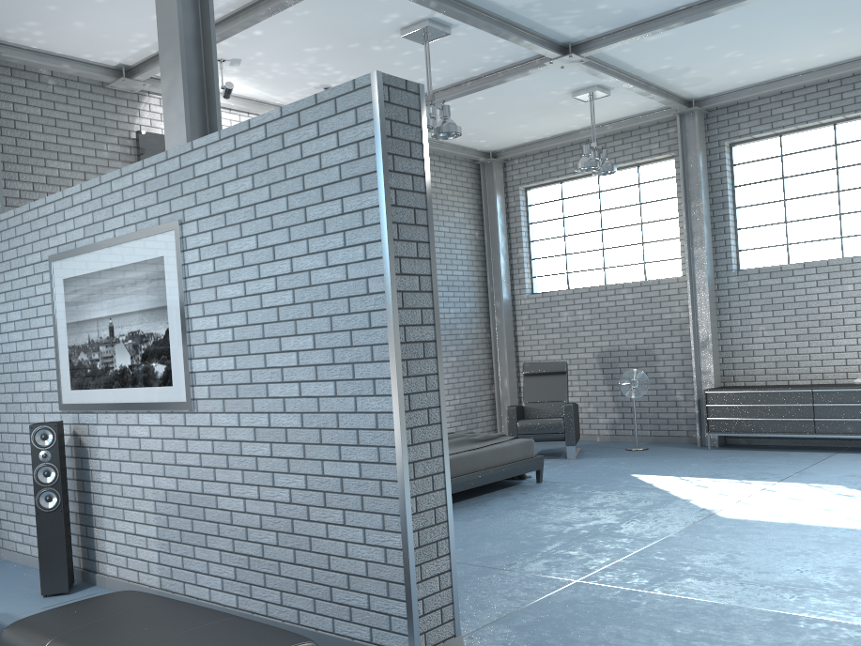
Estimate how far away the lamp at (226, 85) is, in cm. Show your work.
Edges: (224, 59), (227, 99)
Physical span ≈ 35.8 cm
Span in pixels = sqrt((227 - 224)^2 + (99 - 59)^2) = 40 px
Focal length ≈ 830 px
Depth = focal length * physical span / span in pixels = 830 * 35.8 / 40 = 742.8 cm
